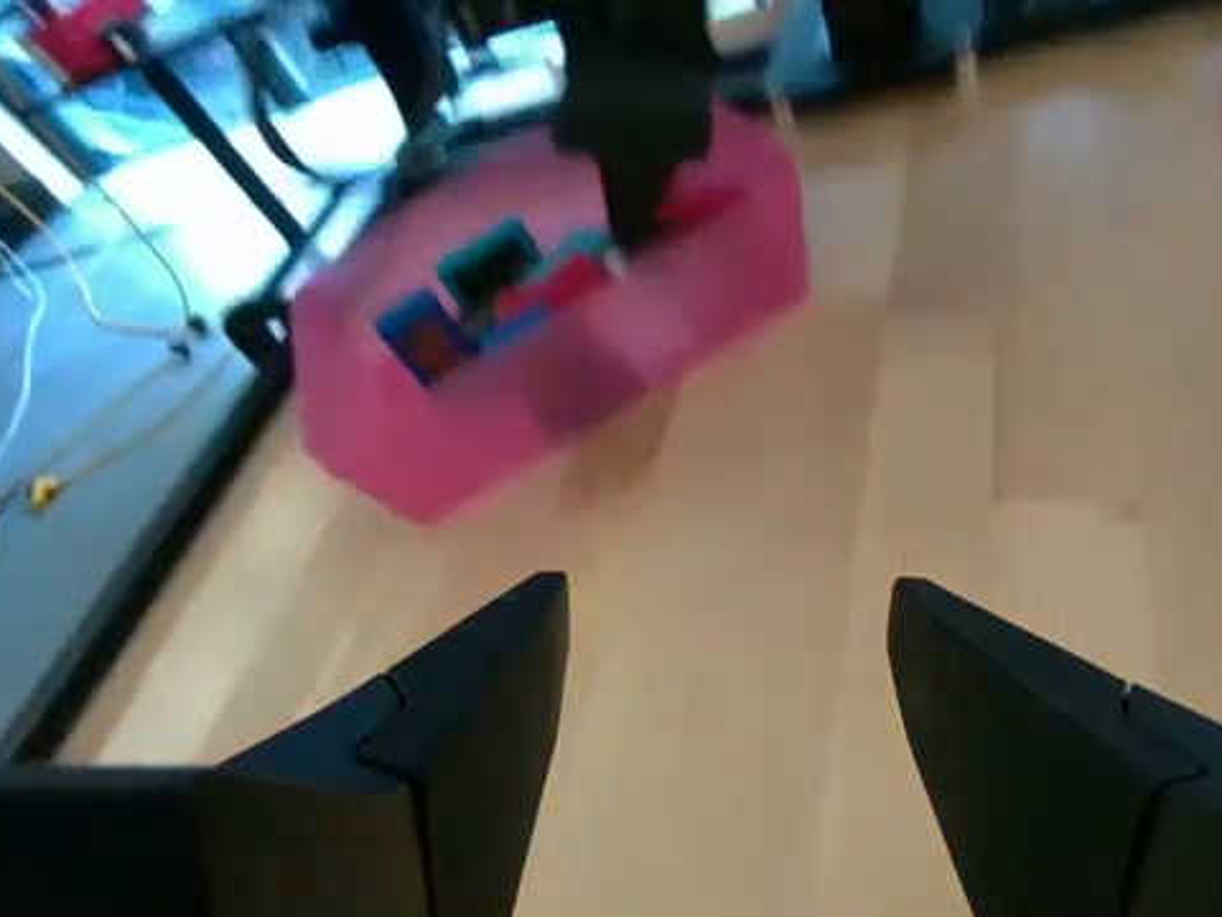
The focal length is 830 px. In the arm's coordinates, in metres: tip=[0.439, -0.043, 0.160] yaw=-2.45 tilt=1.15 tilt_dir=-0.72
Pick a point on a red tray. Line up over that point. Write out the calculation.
Red tray: pixel (568, 334)
Where the gripper would land: below the image
Error right in the image ≈ -0.086 m
Error up in the image ≈ 0.230 m
Image right, in the arm's axes = (cos(yaw), sin(yaw)) = (cos(-2.45), sin(-2.45)) = (-0.770, -0.638)
Image up, in the arm's axes = (-sin(yaw), cos(yaw)) = (0.638, -0.770)
Move = error right · image right + error up · image up = -0.086 · (-0.770, -0.638) + 0.230 · (0.638, -0.770) = (0.213, -0.122) m
New position = tip + move = (0.439, -0.043) + (0.213, -0.122) = (0.652, -0.165) m
Distance to move = √(0.213² + (-0.122)²) = 0.245 m
Lined up already (within 0.02 m)? 0.245 ≥ 0.02, so no
